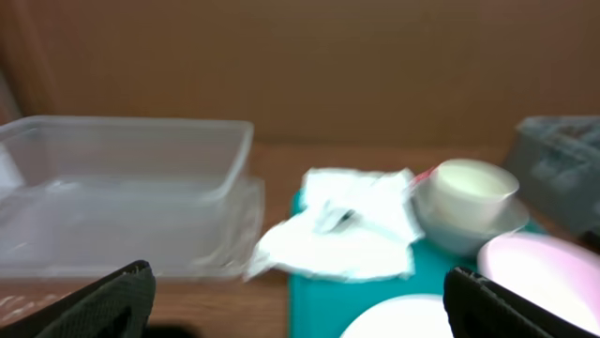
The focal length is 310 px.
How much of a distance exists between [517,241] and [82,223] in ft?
1.389

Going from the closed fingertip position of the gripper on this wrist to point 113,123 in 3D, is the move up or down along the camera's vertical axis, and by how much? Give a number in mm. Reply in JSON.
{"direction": "up", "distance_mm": 98}

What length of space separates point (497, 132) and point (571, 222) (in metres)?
0.273

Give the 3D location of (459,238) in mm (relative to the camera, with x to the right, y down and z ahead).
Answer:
(167, 72, 320)

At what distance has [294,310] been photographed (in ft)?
0.884

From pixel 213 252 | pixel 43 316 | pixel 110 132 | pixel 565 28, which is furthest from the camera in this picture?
pixel 565 28

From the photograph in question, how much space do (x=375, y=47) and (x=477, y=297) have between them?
0.518 m

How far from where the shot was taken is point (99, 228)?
0.293m

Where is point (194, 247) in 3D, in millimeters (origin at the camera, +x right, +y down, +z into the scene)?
(-109, 78, 308)

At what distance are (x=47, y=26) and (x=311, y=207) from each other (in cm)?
54.4

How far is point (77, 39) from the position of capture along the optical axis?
1.700ft

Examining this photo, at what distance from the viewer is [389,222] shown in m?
0.338

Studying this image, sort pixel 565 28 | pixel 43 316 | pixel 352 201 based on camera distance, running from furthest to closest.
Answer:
pixel 565 28 > pixel 352 201 > pixel 43 316

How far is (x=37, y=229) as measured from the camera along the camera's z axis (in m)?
0.301

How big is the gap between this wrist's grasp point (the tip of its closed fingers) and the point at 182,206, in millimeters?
202

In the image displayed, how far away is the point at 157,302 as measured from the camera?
0.282 meters

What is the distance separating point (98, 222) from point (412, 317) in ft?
0.976

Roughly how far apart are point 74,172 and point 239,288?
339 mm

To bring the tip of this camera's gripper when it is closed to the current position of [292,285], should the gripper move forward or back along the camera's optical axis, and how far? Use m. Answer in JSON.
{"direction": "forward", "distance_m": 0.198}

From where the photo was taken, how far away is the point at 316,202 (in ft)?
1.308

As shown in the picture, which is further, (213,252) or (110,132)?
(110,132)

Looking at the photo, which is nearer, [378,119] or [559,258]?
[559,258]

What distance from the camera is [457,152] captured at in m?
0.589

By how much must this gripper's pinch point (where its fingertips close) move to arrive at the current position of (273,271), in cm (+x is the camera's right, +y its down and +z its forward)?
(-2.9, 7.2, 22.1)

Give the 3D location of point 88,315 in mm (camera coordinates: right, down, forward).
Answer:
(-47, 32, 66)

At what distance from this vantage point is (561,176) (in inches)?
15.83

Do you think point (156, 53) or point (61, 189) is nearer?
point (61, 189)
